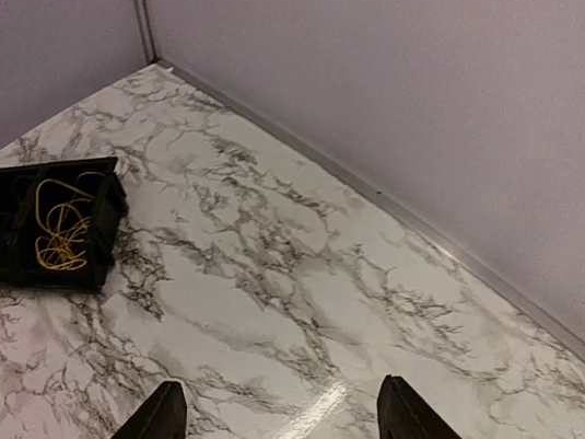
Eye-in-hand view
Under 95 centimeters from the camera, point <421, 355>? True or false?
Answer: True.
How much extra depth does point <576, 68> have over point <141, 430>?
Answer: Approximately 18.6 centimeters.
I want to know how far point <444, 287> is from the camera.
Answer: Approximately 44.6 centimeters.
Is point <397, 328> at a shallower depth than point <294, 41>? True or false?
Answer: True.
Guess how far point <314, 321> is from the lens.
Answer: Approximately 41.8 centimeters.
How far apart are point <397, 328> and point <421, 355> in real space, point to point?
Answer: Approximately 4.2 centimeters.
